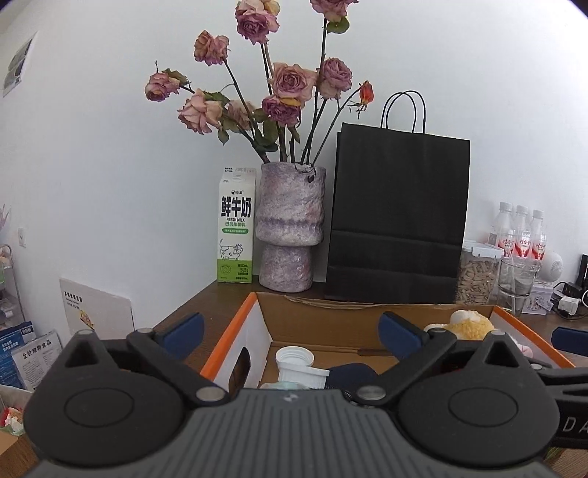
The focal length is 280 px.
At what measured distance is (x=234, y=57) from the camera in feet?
1.828

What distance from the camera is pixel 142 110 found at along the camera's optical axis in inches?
24.45

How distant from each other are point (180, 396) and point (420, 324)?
0.321 metres

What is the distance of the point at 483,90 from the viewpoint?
47.1 centimetres

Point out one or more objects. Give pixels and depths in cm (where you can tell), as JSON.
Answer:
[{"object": "cardboard box", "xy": [228, 342], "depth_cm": 21.0}, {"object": "milk carton", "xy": [235, 232], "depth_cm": 53.4}, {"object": "black paper bag", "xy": [401, 213], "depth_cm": 46.6}, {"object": "plush toy", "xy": [467, 325], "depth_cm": 21.5}, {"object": "white ribbed cap", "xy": [298, 368]}]

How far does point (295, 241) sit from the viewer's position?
0.490 m

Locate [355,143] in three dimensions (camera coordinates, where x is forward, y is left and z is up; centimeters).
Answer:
(46.5, -11.6, 18.7)

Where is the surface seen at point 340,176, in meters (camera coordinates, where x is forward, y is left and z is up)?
(0.474, -0.087, 0.124)

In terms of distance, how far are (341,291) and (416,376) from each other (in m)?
0.441

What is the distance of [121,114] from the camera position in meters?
0.633

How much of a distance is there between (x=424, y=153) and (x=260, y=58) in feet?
1.449

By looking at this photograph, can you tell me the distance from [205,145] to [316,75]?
1.122 ft

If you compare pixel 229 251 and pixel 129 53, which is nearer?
pixel 229 251

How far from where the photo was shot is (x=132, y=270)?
71.4cm

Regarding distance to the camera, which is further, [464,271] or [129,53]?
[129,53]

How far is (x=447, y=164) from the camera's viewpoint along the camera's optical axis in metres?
0.430

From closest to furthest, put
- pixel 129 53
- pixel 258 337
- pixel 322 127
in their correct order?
pixel 258 337 < pixel 322 127 < pixel 129 53

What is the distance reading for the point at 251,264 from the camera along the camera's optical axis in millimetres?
552
